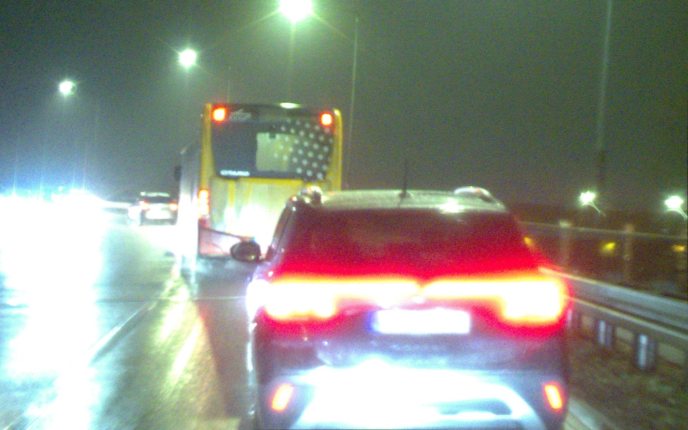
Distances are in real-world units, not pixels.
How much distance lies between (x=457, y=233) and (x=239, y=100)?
15.4 metres

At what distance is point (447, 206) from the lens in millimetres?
5959

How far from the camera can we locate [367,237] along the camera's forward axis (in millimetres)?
5853

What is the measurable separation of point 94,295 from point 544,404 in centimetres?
1287

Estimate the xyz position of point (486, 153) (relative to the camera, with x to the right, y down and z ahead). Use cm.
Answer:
(69, -27, 588)

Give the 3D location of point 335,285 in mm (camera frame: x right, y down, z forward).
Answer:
(-29, 347, 5707)

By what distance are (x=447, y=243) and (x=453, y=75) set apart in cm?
79

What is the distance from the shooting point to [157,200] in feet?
179

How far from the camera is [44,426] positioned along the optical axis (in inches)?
313

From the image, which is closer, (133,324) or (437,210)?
(437,210)

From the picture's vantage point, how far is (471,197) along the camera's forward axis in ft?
20.6

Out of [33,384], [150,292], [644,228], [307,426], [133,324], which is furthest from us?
[644,228]

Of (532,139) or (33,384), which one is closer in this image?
(532,139)

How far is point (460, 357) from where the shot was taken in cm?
580

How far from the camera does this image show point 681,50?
24040 millimetres

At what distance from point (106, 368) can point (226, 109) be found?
431 inches

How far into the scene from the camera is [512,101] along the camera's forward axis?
19.3 ft

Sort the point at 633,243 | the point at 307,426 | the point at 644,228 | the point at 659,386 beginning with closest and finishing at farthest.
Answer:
the point at 307,426
the point at 659,386
the point at 633,243
the point at 644,228

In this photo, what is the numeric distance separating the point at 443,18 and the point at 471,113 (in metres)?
0.47

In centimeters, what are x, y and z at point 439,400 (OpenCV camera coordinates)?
(45, 87, 567)

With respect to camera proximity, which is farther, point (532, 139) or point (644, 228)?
point (644, 228)

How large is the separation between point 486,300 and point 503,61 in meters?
1.13

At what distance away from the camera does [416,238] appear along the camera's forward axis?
19.3 feet
